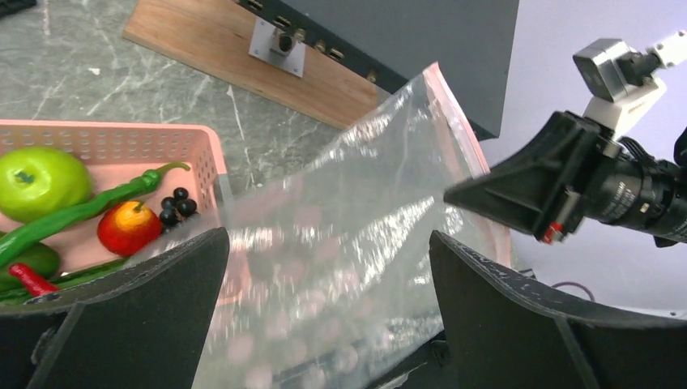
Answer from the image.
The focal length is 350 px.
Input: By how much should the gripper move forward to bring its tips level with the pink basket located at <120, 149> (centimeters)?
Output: It's 20.9 cm.
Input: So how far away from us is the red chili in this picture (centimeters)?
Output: Roughly 29.6 cm from the viewpoint.
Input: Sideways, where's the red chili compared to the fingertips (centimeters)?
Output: Maybe 25.8 cm left.
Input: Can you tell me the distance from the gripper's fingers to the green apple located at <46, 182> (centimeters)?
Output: I'd put it at 31.7 cm.
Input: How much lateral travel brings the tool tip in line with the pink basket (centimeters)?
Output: My estimate is 25.0 cm left.
